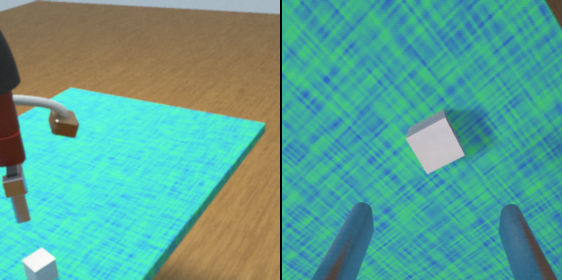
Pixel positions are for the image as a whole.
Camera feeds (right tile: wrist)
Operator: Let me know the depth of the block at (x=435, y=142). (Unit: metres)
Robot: 0.24 m
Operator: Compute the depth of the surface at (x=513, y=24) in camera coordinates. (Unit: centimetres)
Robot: 25 cm
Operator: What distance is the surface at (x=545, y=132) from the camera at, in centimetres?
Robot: 27 cm
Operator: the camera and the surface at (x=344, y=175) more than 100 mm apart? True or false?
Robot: True
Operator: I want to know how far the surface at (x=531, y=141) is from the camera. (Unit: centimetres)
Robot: 28 cm
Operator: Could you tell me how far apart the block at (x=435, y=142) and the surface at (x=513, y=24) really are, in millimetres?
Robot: 129 mm
